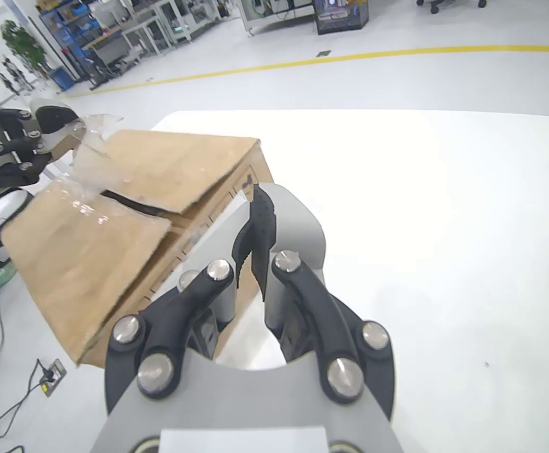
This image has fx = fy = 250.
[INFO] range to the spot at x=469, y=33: 1.737 meters.
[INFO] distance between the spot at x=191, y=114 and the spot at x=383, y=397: 0.822 meters.
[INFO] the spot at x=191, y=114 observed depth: 0.734 meters.
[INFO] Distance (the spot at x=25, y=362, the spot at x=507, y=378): 1.735 meters.
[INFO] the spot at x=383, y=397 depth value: 0.068 meters.
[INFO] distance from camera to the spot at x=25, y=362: 1.102 meters.
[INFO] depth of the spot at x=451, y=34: 1.786 meters.
